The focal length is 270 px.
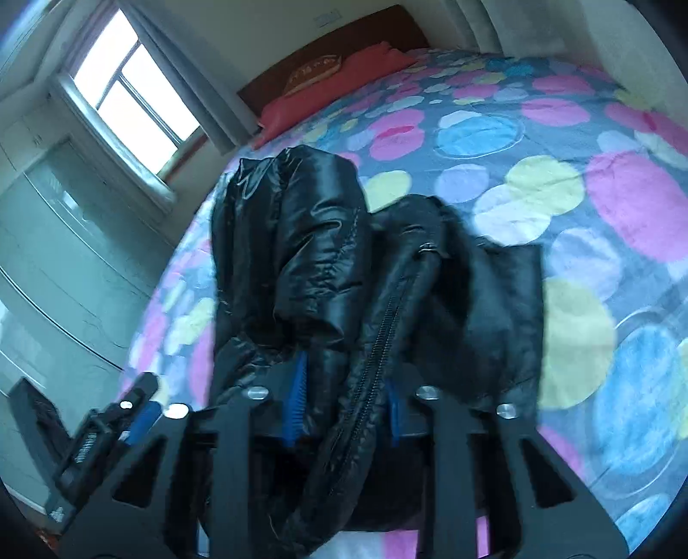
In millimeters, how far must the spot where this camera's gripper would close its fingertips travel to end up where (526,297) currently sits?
142

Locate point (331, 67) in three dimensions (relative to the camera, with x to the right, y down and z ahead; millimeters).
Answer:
(-74, -1091, 1046)

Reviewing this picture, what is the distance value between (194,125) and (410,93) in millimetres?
1892

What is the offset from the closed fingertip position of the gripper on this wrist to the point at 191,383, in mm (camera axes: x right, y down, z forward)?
(-245, 128, 215)

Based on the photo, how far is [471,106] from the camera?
1.322 ft

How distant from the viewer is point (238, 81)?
1338 mm

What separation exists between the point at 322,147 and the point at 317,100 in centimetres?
69.7

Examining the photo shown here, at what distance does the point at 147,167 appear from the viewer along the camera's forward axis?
1.777 metres

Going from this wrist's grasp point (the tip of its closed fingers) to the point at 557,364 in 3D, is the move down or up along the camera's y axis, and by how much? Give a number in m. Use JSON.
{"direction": "down", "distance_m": 0.027}

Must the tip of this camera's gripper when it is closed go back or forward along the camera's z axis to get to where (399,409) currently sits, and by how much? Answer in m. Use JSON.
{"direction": "back", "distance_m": 0.058}

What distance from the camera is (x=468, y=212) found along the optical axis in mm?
271

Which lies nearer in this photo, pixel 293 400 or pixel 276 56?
pixel 293 400

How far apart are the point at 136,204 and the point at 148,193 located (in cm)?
28.7

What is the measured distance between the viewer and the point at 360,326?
11.3cm

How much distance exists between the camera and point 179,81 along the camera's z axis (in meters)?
1.131

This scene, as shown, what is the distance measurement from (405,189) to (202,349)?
403mm

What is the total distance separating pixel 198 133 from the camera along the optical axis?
163.7 centimetres

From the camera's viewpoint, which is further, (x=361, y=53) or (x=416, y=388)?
(x=361, y=53)

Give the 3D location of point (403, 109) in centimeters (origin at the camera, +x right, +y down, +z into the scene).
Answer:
(14.4, -41.8, 54.6)

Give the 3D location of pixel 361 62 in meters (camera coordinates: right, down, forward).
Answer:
(0.082, -1.119, 1.033)

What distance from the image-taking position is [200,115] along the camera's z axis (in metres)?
1.355

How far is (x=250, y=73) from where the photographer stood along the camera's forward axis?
130.8cm

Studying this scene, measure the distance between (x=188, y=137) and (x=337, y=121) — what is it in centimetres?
167.2

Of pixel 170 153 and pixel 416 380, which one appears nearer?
pixel 416 380

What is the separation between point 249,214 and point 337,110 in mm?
977

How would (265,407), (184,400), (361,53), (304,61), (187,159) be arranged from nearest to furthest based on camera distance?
(265,407), (184,400), (361,53), (304,61), (187,159)

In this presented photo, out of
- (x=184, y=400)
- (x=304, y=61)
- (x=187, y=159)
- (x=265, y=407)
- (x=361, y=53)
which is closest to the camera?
(x=265, y=407)
